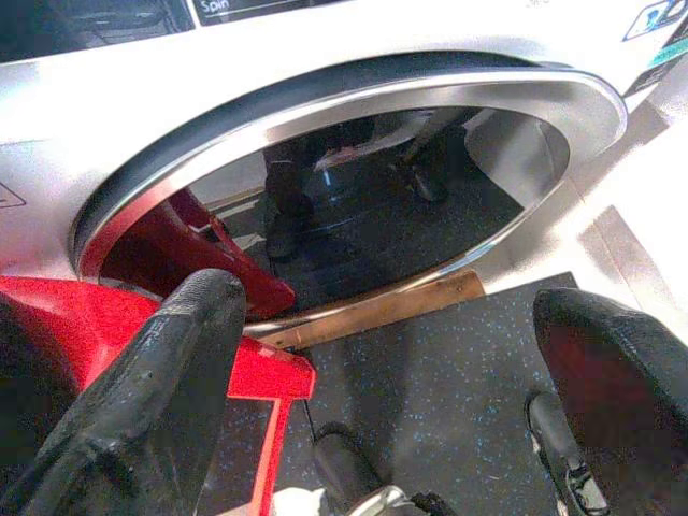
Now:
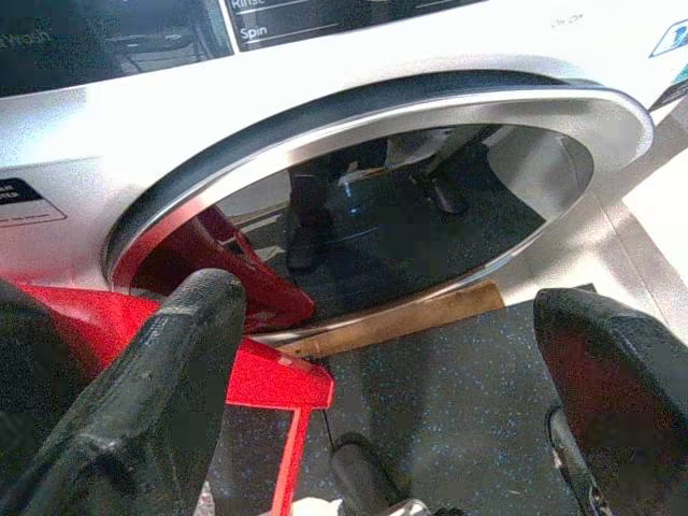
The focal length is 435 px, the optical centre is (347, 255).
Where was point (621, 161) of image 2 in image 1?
[597, 148]
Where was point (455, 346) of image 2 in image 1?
[436, 335]
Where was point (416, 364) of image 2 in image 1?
[397, 353]
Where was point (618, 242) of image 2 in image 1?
[595, 229]
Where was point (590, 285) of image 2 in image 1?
[569, 273]
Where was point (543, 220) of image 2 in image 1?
[522, 208]
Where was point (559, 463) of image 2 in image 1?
[538, 448]
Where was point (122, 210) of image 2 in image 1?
[87, 194]
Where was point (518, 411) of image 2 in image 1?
[498, 398]
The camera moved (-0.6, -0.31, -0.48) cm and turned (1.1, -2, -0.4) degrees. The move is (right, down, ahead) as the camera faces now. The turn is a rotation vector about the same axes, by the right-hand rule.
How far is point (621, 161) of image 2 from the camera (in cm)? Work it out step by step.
In image 1: (597, 148)
Lens distortion: small
With the camera's turn undone = (597, 148) rotated by (-1.1, 2, 0.4) degrees = (617, 156)
Parallax in y = 156 − 161 = -5 px, too small to triangulate
Depth by eye ≈ 33.7 cm
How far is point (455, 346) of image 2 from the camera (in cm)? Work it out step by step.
In image 1: (436, 335)
Lens distortion: small
With the camera's turn undone = (436, 335) rotated by (-1.1, 2, 0.4) degrees = (452, 345)
Parallax in x = 452 − 455 = -3 px, too small to triangulate
Depth by eye ≈ 67.5 cm
